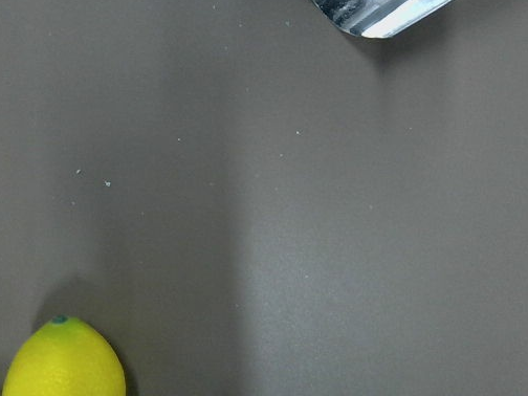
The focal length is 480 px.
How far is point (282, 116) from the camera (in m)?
0.288
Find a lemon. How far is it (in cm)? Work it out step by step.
Location: (65, 359)
Endpoints: (16, 355), (115, 355)
Apparent size = 115 - 16 = 99 px
Physical size: about 5.3 cm
Depth = focal length * physical size / apparent size = 480 * 5.3 / 99 = 25.7 cm
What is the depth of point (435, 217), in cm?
28.9
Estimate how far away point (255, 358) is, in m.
0.304
